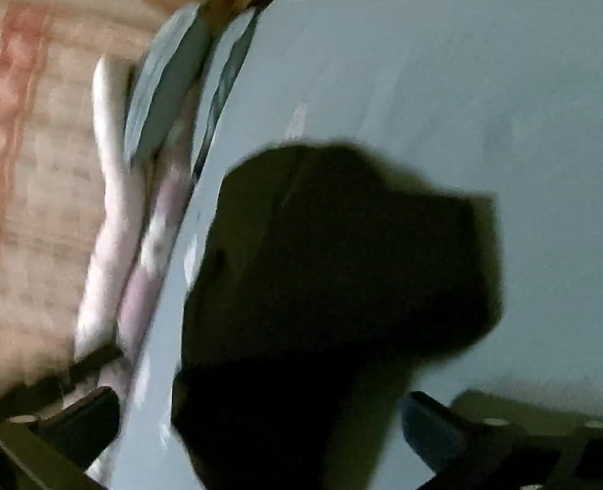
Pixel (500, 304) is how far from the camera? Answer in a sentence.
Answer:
Measured from the camera, pixel (500, 304) is 14.3 centimetres away.
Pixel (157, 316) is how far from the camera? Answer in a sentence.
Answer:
Measured from the camera, pixel (157, 316) is 105.3 centimetres away.
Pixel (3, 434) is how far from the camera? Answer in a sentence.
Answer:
Measured from the camera, pixel (3, 434) is 6.9 centimetres away.
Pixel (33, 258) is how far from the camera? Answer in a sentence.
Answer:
Measured from the camera, pixel (33, 258) is 233.5 centimetres away.
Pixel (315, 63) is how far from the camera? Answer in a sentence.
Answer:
Measured from the camera, pixel (315, 63) is 43.1 centimetres away.
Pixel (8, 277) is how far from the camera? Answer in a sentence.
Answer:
Measured from the camera, pixel (8, 277) is 232.2 centimetres away.
